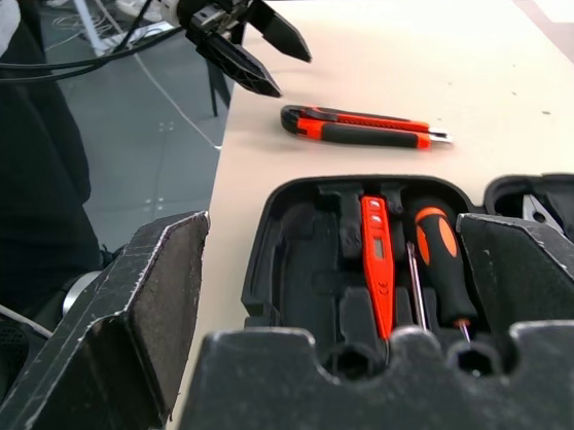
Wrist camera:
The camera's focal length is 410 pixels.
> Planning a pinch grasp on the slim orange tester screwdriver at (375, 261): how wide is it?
1.8 centimetres
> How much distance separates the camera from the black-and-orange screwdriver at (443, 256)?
24.8 centimetres
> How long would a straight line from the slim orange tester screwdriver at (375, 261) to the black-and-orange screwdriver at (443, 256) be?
4.1 centimetres
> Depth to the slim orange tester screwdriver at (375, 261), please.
25.0 centimetres
